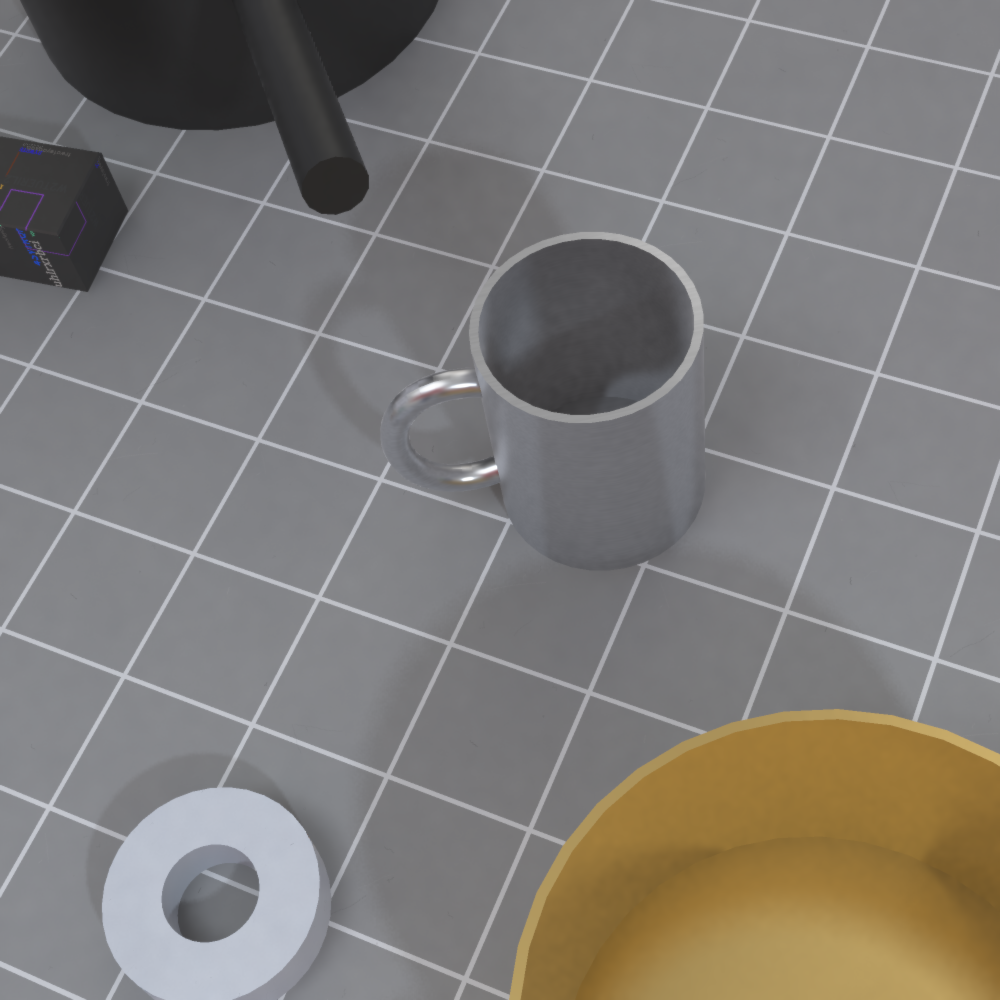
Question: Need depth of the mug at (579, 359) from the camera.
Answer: 61.6 cm

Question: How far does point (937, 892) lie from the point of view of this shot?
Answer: 53.1 cm

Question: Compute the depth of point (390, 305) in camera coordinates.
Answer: 67.6 cm

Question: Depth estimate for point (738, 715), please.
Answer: 57.2 cm

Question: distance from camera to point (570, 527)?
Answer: 58.1 cm

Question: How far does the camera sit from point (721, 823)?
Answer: 52.4 cm

